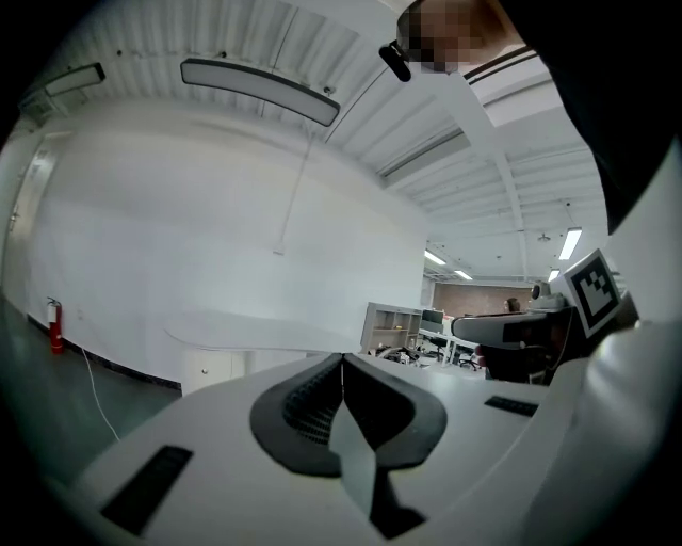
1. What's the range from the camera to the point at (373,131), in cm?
124.3 centimeters
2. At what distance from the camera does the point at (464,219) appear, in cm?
215.8 centimeters
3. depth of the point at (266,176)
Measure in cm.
118.7 centimeters
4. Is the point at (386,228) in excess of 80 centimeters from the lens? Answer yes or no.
yes
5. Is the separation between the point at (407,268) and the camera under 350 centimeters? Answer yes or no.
yes
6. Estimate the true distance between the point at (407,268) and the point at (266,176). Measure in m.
1.895 meters
